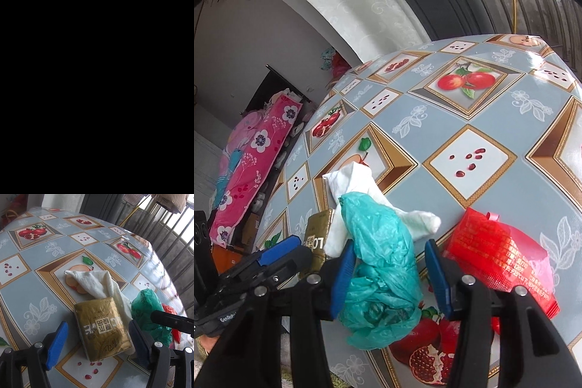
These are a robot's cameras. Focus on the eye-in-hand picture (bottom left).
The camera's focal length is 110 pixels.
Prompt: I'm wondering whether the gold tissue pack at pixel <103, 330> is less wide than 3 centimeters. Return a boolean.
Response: False

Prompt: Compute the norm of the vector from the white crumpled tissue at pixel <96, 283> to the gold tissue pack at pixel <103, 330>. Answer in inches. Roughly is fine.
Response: 3 inches.

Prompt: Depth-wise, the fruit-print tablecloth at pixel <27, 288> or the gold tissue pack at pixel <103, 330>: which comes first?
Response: The gold tissue pack.

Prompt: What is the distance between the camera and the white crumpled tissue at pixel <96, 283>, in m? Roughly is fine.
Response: 0.18 meters.

